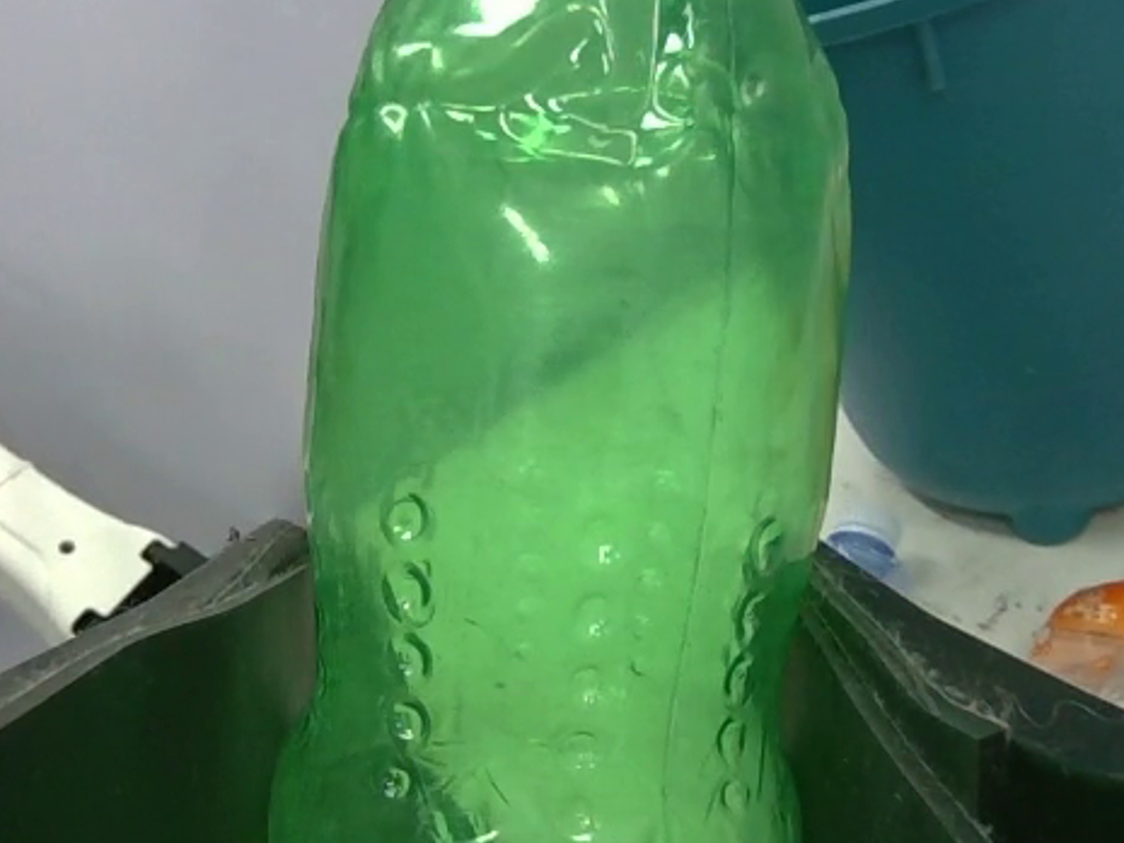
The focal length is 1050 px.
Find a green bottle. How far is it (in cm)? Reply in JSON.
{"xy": [571, 411], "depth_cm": 9.6}
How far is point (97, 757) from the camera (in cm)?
8.0
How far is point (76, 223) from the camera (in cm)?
69.7
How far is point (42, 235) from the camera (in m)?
0.69
